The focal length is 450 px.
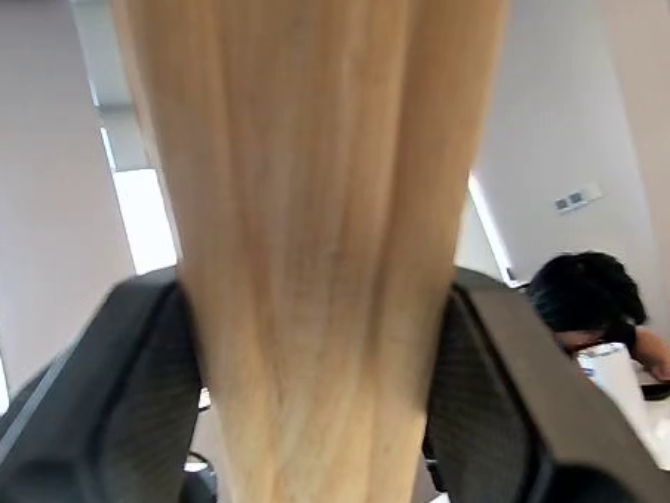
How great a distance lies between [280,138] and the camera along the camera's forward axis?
0.196 feet

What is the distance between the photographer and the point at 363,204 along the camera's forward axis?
6.4cm

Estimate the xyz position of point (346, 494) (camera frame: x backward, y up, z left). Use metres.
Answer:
(-0.092, -0.050, -0.002)

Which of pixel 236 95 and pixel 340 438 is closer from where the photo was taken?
pixel 236 95

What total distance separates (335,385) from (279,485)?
29mm

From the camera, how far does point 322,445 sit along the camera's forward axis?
8.5 centimetres

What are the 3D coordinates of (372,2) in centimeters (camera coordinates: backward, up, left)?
(-5.5, 3.0, -0.4)

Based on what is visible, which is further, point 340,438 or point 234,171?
point 340,438

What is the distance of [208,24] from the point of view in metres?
0.054

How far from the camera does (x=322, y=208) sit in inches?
2.51

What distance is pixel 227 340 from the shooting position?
7.3 centimetres

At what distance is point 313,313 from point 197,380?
0.089 feet

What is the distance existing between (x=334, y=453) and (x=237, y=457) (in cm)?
1.9

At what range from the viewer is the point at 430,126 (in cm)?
6.2

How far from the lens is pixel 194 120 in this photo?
59 millimetres

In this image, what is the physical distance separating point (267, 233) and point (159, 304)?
21 mm

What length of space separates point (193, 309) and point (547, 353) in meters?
0.053

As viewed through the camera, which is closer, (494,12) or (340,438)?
(494,12)

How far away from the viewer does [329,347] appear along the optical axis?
0.244 ft

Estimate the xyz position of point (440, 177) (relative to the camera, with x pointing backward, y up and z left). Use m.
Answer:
(-0.065, 0.010, -0.015)

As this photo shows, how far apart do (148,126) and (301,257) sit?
0.028m
